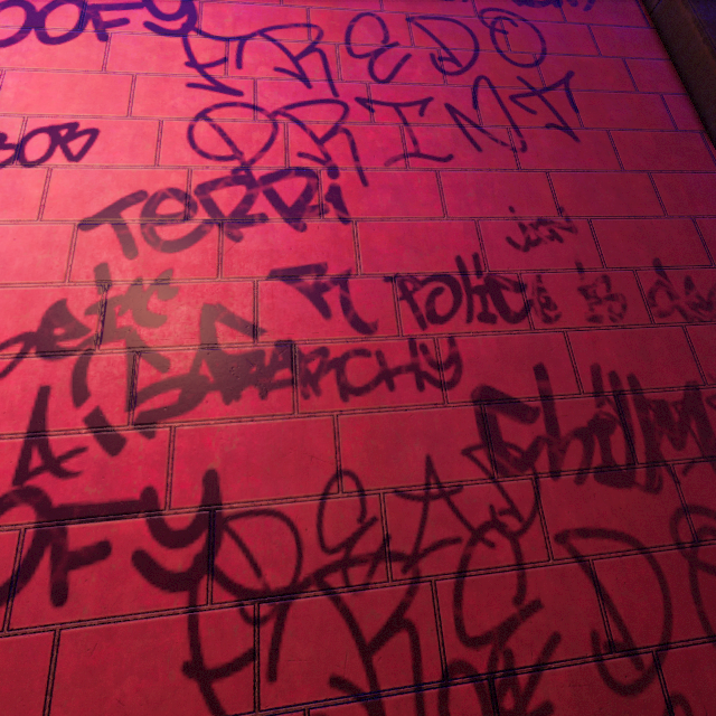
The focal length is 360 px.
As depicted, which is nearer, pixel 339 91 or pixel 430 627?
pixel 430 627

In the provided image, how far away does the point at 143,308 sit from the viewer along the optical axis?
242cm

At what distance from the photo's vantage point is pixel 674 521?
7.61 ft

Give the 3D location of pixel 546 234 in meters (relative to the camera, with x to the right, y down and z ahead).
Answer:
(1.55, -1.02, 2.94)

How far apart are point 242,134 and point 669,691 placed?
4.71m

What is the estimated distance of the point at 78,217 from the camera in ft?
8.46

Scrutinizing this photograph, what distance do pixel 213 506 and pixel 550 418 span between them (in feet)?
7.37

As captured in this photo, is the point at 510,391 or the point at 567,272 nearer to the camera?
the point at 510,391

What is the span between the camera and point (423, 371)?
8.11 ft

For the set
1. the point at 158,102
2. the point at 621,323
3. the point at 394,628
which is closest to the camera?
the point at 394,628

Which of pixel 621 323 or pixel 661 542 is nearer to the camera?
pixel 661 542

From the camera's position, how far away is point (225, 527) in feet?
6.77

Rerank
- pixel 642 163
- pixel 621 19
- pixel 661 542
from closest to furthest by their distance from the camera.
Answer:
1. pixel 661 542
2. pixel 642 163
3. pixel 621 19

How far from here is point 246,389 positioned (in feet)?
7.60

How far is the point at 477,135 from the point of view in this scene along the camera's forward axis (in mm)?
3205

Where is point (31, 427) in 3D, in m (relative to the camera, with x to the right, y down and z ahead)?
(-1.94, 0.42, 2.13)

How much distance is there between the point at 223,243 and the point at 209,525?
6.22ft

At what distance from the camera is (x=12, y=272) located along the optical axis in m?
2.41

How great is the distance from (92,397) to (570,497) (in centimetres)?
308

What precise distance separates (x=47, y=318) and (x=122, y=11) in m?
3.03

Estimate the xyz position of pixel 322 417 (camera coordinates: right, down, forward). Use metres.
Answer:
(-0.23, 0.39, 2.31)

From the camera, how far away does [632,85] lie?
3.63 meters

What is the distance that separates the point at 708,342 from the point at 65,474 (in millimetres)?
4525
